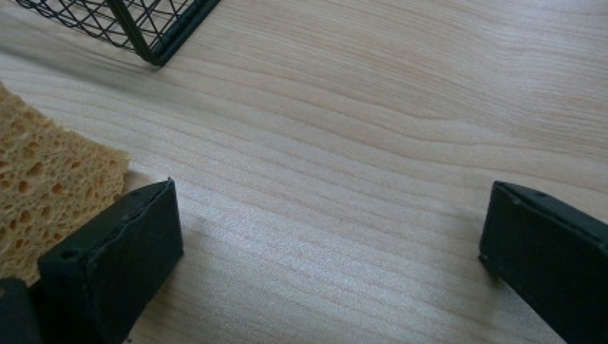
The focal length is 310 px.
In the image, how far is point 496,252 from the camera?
0.258 feet

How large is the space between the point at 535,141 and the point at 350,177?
0.071 meters

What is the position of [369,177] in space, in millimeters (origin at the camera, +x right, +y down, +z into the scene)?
(23, 2, 108)

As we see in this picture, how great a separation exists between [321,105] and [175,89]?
2.33 inches

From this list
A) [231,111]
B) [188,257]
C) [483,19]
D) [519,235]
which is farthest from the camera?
[483,19]

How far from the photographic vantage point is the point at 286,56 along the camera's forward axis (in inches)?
5.23

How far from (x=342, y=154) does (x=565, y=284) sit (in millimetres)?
69

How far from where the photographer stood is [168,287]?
3.62 inches

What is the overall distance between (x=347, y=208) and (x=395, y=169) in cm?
2.2

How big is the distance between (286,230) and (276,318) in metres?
0.026

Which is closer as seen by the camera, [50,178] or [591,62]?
[50,178]

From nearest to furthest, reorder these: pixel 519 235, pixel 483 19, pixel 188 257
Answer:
pixel 519 235, pixel 188 257, pixel 483 19

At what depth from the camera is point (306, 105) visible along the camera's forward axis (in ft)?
0.398

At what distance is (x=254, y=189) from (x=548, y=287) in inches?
3.21

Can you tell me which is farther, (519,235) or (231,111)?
(231,111)

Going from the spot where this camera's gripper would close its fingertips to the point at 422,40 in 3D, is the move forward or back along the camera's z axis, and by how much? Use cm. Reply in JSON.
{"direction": "forward", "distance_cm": 2.5}

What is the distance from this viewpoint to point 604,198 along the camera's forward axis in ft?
0.340

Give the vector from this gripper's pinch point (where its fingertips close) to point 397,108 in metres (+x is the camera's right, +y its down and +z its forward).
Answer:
(0.028, -0.031, 0.008)

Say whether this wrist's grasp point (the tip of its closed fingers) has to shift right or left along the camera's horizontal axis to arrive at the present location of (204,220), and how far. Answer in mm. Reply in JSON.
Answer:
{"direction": "left", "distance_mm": 41}

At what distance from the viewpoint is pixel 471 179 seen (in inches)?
4.20

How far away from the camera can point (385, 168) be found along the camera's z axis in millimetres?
109

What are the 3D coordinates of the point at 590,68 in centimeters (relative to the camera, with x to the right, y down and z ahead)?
(12.0, -4.3, 12.9)

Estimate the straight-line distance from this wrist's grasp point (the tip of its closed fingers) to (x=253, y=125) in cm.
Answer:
3.7

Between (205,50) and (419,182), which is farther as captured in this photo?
(205,50)

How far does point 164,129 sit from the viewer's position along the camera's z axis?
4.58 inches

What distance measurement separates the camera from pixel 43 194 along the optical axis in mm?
75

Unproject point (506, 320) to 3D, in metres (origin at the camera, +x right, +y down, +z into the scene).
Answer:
(0.058, 0.042, 0.088)
